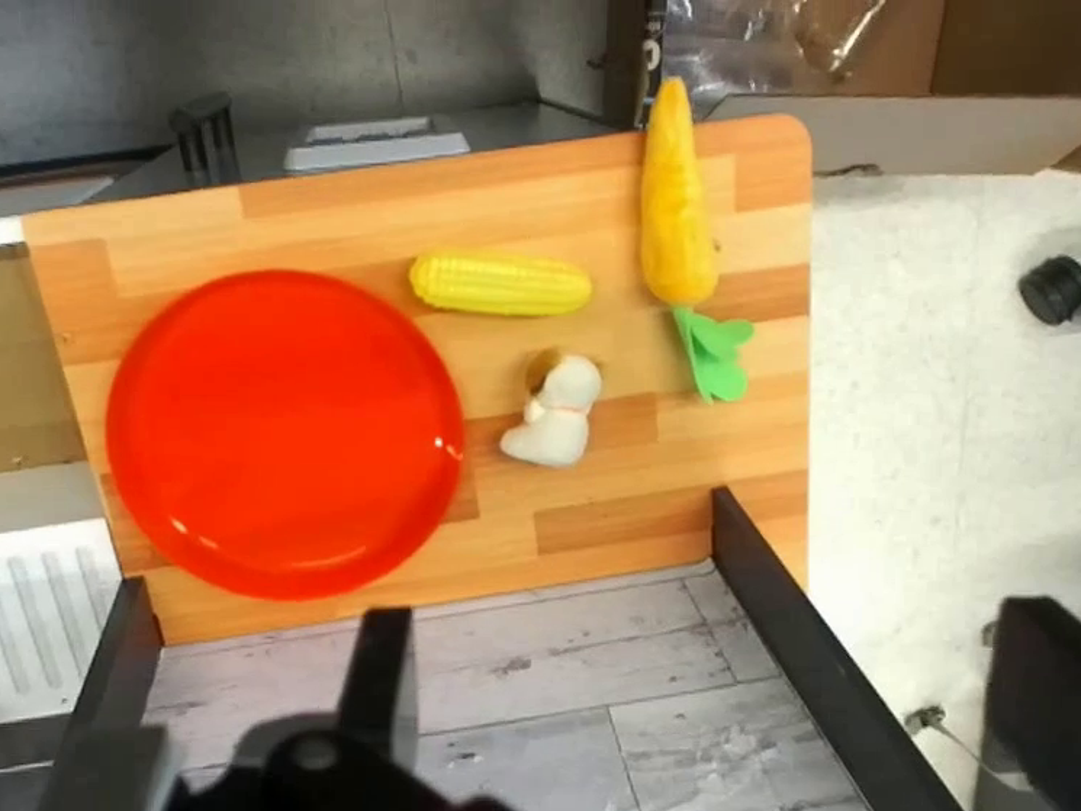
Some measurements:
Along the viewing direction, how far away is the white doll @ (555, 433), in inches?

Somewhere near 22.1 in.

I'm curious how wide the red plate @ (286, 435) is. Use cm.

Approximately 18.8 cm.

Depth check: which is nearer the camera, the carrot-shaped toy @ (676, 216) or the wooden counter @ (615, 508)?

The carrot-shaped toy, I think.

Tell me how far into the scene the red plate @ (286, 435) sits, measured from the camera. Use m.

It's 0.571 m away.

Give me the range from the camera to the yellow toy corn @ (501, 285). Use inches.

Its depth is about 20.7 in.

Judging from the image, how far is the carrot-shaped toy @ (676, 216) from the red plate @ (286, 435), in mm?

~232 mm

